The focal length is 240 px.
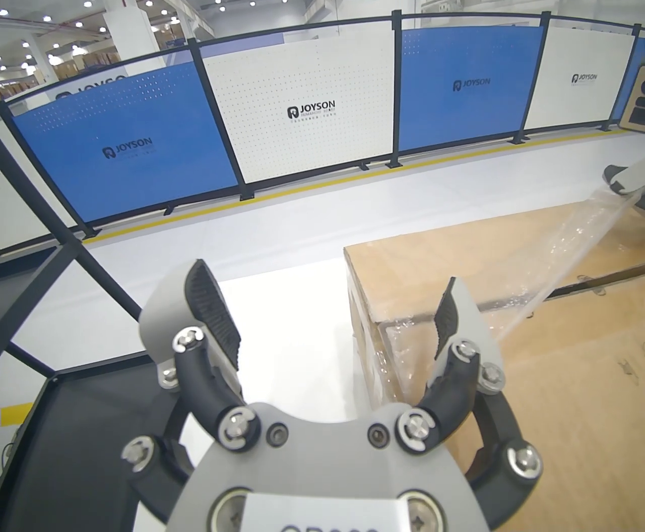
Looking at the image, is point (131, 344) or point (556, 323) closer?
point (556, 323)

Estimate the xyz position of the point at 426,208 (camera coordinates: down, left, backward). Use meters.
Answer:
(-0.425, -0.733, -1.753)

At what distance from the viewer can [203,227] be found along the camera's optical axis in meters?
1.919

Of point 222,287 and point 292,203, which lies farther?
point 292,203

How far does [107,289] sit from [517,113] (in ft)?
11.009

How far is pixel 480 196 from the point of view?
176.8 centimetres

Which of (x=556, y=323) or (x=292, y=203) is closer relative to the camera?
(x=556, y=323)

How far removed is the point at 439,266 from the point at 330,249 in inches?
53.34

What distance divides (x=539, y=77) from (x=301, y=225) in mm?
2700

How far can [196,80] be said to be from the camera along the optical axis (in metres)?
1.639

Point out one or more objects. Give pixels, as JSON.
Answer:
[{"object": "tape", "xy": [569, 251]}]

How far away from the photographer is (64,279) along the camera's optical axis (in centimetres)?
157.9

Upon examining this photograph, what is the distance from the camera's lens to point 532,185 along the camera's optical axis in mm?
1788

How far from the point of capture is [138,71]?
1.538 metres

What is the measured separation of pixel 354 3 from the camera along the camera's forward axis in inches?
117.63

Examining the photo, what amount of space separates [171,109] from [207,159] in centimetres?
40.9

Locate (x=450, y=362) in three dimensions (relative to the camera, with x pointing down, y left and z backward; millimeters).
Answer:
(34, -43, -82)

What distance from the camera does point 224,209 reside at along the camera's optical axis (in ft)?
6.874
